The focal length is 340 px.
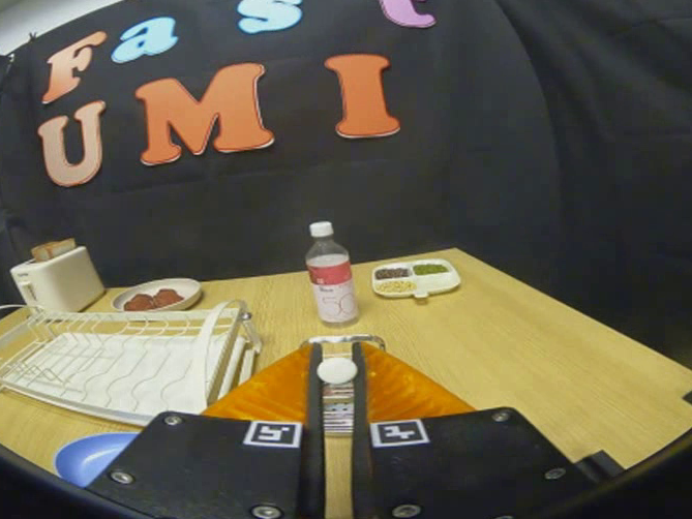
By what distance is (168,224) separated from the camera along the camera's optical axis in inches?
27.65

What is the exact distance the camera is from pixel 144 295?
0.606 metres

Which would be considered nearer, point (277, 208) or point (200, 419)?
point (200, 419)

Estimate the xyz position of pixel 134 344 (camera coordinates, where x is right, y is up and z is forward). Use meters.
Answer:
(-0.315, -0.157, 0.428)

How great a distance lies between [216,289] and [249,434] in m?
0.638

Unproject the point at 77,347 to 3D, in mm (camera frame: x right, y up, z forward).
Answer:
(-427, -178, 402)

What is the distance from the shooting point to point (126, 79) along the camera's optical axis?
1.879 feet

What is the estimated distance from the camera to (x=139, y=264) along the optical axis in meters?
0.722

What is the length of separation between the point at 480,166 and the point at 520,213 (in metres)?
0.186

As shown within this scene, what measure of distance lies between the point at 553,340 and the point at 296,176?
604 millimetres

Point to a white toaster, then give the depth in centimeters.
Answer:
[57, 279], 48.8 centimeters

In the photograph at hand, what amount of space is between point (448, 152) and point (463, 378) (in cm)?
59.5

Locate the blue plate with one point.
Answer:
[90,455]

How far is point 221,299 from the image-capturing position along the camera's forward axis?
2.027 feet

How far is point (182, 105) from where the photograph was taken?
2.028 ft

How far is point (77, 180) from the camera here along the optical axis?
0.639 m

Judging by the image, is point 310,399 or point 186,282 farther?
point 186,282

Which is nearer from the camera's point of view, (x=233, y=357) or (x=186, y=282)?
(x=233, y=357)

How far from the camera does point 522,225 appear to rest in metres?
0.813

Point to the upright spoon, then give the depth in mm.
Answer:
(337, 370), 122 mm

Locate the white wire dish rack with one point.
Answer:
(112, 358)

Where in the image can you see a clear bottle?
(332, 274)

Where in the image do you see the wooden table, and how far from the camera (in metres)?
[505, 352], 0.380 metres
